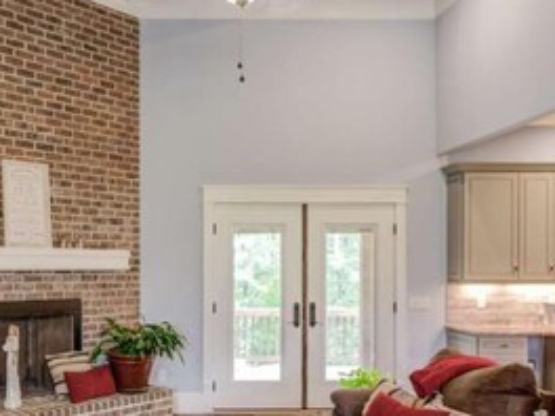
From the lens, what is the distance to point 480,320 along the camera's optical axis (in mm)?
6903

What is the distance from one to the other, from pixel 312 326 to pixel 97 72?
317 centimetres

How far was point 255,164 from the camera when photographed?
6716 millimetres

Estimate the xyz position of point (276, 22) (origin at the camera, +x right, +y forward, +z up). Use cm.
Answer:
(-5, 686, 180)

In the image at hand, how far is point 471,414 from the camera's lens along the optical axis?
3.77 metres

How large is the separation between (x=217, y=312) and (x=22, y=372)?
6.46ft

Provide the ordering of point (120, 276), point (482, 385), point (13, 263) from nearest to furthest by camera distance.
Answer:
point (482, 385)
point (13, 263)
point (120, 276)

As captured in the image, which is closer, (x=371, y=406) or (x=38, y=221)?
(x=371, y=406)

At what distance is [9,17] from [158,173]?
1943 millimetres

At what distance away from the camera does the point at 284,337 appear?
660cm

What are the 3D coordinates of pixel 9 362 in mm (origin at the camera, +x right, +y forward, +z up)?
(-2102, 4967, -1213)

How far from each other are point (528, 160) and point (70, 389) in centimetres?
476

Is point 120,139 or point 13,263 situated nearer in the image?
point 13,263

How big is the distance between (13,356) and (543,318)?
5.01 meters

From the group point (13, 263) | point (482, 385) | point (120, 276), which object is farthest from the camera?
point (120, 276)

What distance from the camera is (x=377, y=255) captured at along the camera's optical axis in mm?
6876

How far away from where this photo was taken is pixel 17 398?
4987 mm

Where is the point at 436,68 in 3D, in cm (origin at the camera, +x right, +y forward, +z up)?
(149, 707, 134)

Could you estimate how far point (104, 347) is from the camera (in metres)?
5.80

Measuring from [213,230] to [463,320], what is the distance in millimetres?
2577

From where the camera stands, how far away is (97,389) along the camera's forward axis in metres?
5.52

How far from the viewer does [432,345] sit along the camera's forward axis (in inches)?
271

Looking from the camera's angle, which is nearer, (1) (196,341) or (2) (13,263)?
(2) (13,263)
